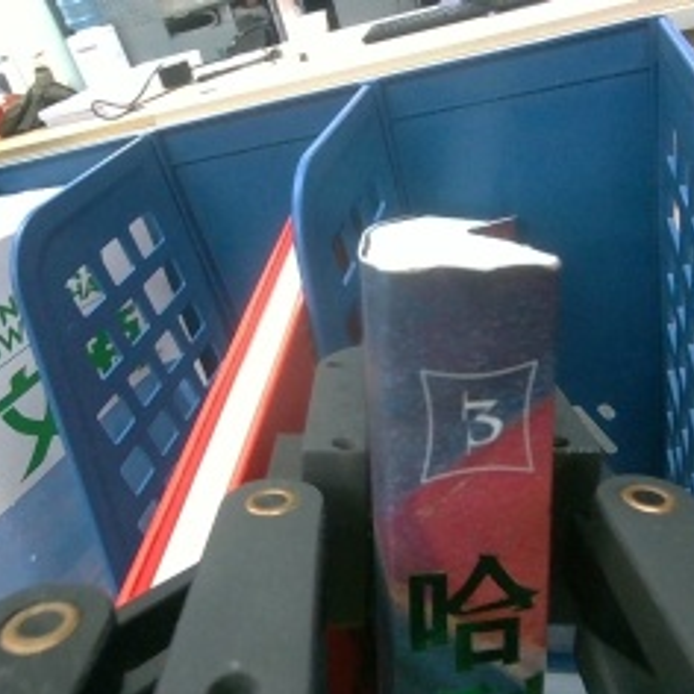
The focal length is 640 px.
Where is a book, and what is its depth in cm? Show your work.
Position in the image: (460, 286)
Opposite edges: (371, 460), (551, 460)
Span in the image = 551 - 371 = 180 px
True span ≈ 1.9 cm
Distance = focal length × true span / span in the image = 640 × 1.9 / 180 = 6.8 cm
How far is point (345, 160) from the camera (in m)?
0.168
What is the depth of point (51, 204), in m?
0.178
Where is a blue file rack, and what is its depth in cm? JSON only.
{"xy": [560, 133], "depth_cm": 19.5}
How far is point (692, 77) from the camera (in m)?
0.126
